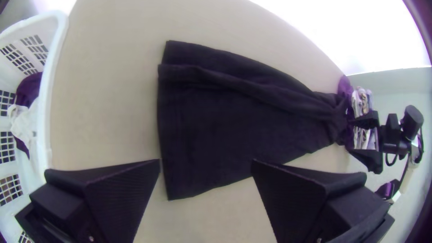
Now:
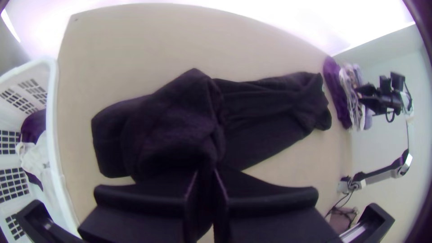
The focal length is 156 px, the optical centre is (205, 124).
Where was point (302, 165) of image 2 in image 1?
hidden
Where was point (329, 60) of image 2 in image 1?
[345, 79]
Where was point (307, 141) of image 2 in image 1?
[312, 156]
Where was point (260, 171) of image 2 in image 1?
hidden
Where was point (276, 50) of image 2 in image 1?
[300, 57]
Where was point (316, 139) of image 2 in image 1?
[320, 155]
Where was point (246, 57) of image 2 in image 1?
[272, 57]
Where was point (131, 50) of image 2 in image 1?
[153, 21]
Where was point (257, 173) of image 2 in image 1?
hidden
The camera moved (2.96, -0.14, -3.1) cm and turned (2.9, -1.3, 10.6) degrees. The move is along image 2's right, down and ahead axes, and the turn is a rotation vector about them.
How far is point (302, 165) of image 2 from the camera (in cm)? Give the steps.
Same point in image 1: hidden, so can't triangulate
Depth ~ 37.0 cm
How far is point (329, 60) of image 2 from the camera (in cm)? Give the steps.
Same point in image 1: (345, 79)
Lens distortion: too large to triangulate
Depth ~ 52.9 cm
